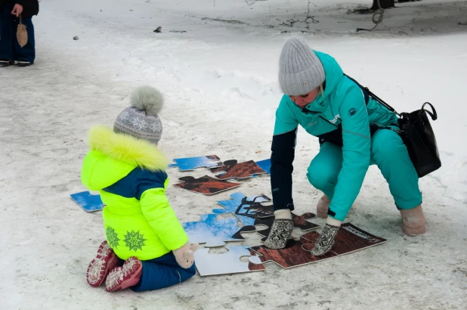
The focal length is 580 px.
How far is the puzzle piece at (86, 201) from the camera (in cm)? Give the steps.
Endpoints: (71, 198), (101, 199)
True size ≈ 19.8 cm
Size in the image = √((101 - 71)² + (199 - 198)²) = 30 px
Depth = focal length × true size / size in the image = 580 × 19.8 / 30 = 382.8 cm
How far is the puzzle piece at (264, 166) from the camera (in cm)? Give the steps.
Endpoints: (269, 158), (269, 174)
True size ≈ 12.5 cm
Size in the image = 174 - 158 = 16 px
Depth = focal length × true size / size in the image = 580 × 12.5 / 16 = 453.1 cm
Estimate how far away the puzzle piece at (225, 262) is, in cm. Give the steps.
Endpoints: (195, 263), (259, 257)
True size ≈ 34.8 cm
Size in the image = √((259 - 195)² + (263 - 257)²) = 64 px
Depth = focal length × true size / size in the image = 580 × 34.8 / 64 = 315.4 cm
